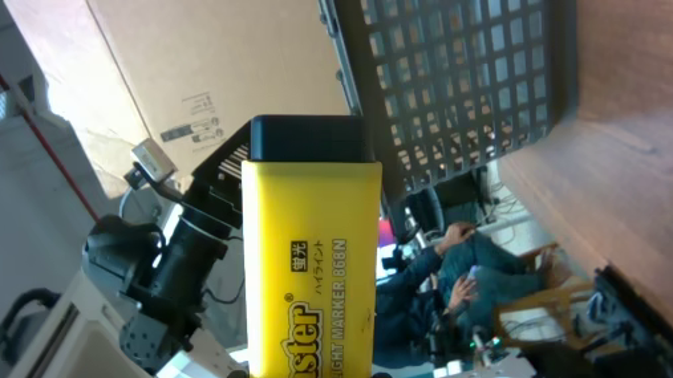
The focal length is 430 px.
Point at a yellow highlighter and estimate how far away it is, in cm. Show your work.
Position in the image: (311, 183)
Endpoints: (247, 296), (373, 296)
Span in the image = 373 − 247 = 126 px
Physical span ≈ 2.3 cm
Distance from the camera = focal length × physical span / span in the image = 430 × 2.3 / 126 = 7.8 cm
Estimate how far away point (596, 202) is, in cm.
55.8
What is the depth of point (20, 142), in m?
2.755
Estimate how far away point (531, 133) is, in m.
0.553
